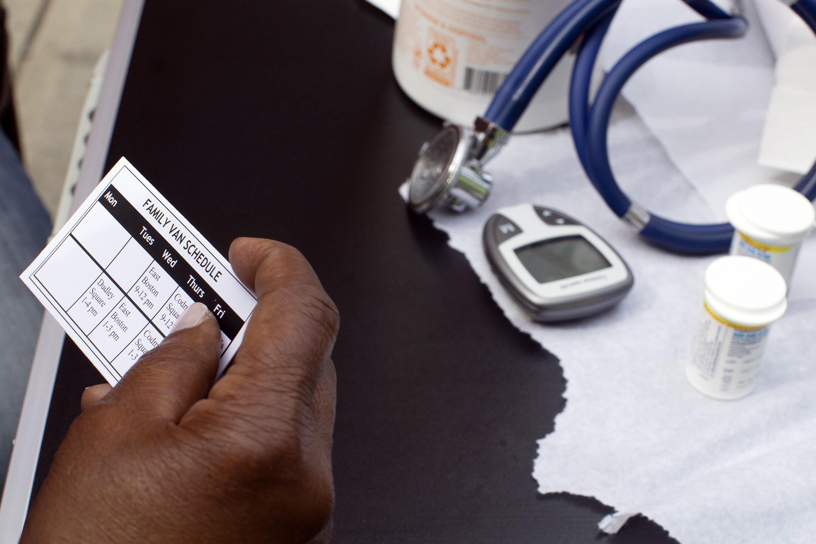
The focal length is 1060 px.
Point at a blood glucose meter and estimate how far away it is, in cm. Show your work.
Pixel: (553, 263)
Edge pixels: (485, 225), (620, 298)
Apparent size = sqrt((620 - 485)^2 + (298 - 225)^2) = 153 px
True size: about 6.4 cm
Depth = focal length * true size / apparent size = 1060 * 6.4 / 153 = 44.3 cm
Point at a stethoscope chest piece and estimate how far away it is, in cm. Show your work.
Pixel: (454, 168)
Edge pixels: (414, 210), (495, 127)
Apparent size = sqrt((495 - 414)^2 + (210 - 127)^2) = 116 px
True size: about 5.1 cm
Depth = focal length * true size / apparent size = 1060 * 5.1 / 116 = 46.6 cm
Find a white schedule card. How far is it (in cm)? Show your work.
Pixel: (133, 275)
Edge pixels: (48, 244), (249, 316)
Apparent size = sqrt((249 - 48)^2 + (316 - 244)^2) = 214 px
True size: about 6.8 cm
Depth = focal length * true size / apparent size = 1060 * 6.8 / 214 = 33.7 cm
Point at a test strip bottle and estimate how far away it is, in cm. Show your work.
Pixel: (734, 325)
Edge pixels: (713, 397), (754, 258)
Apparent size = sqrt((754 - 713)^2 + (397 - 258)^2) = 145 px
True size: about 5.3 cm
Depth = focal length * true size / apparent size = 1060 * 5.3 / 145 = 38.7 cm
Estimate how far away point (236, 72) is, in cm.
55.4
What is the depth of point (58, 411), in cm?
40.0
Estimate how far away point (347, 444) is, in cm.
39.5
